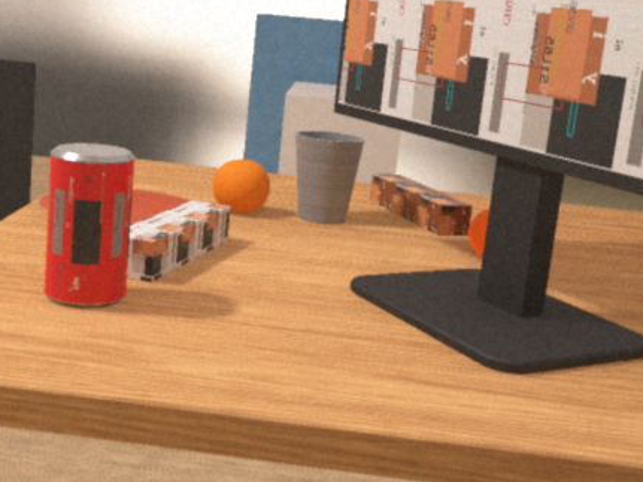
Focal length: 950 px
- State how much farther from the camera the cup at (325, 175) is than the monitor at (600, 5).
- roughly 38.7 cm
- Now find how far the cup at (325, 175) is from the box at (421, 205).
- roughly 13.4 cm
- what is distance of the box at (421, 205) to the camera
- roughly 115.7 cm
